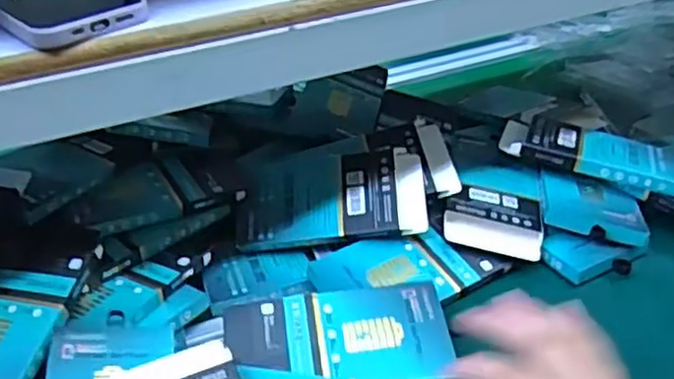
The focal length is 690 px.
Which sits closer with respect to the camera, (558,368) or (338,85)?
(558,368)

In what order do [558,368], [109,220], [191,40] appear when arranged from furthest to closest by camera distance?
[109,220]
[191,40]
[558,368]

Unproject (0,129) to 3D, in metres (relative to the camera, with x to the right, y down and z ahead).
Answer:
(-0.191, -0.034, 0.382)

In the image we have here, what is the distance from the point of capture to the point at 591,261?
554 millimetres

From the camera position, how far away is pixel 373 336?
47.1 cm

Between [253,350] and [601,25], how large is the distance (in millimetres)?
709

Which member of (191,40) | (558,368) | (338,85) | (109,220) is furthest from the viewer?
(338,85)

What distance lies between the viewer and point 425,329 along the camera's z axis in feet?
1.563

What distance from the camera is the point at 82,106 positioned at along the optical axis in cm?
39.6

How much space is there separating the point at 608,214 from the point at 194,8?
0.363 metres

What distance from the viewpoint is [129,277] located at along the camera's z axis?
509 millimetres

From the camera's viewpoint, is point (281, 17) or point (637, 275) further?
point (637, 275)

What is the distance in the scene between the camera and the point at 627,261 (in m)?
0.544

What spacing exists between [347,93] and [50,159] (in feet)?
0.932

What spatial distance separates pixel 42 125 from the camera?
391 millimetres

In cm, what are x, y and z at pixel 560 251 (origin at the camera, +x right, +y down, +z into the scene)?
(17.6, 4.9, 55.3)

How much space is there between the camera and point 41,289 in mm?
466

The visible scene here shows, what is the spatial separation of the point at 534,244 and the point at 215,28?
0.992 ft

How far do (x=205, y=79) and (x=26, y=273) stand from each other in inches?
7.58

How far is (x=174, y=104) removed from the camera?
17.02 inches

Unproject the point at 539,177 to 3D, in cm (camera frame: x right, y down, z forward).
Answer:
(17.7, -1.0, 61.0)

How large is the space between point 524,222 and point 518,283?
4.8 centimetres

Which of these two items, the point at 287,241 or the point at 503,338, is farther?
the point at 287,241
